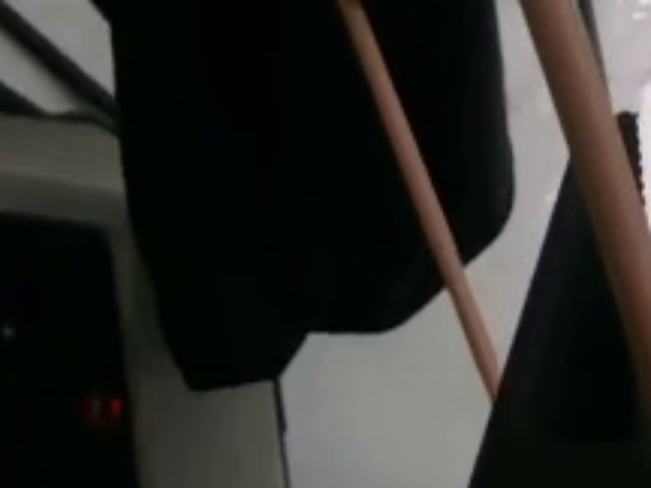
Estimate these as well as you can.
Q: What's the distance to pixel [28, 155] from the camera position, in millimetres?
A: 809
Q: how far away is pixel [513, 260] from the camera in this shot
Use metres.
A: 1.093
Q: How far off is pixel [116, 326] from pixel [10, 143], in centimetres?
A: 16.2
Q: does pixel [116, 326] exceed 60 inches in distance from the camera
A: No
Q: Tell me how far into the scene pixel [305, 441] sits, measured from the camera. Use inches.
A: 41.1
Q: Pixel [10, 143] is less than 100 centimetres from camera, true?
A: Yes
